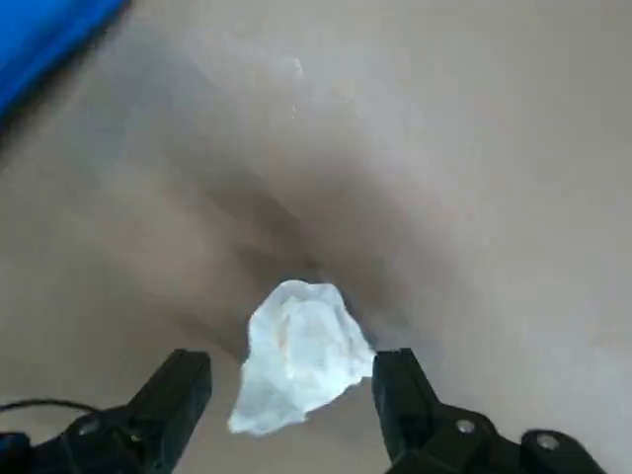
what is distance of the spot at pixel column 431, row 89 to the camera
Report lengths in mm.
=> 199 millimeters or so.
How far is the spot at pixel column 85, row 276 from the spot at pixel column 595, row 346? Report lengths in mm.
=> I get 314 millimeters.
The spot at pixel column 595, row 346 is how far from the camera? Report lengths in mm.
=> It's about 234 millimeters away.
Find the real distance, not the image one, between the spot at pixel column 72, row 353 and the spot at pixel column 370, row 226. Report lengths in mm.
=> Just about 202 millimeters.
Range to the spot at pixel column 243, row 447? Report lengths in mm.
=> Maybe 254 millimeters.
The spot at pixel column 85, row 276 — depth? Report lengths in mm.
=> Roughly 226 millimeters.
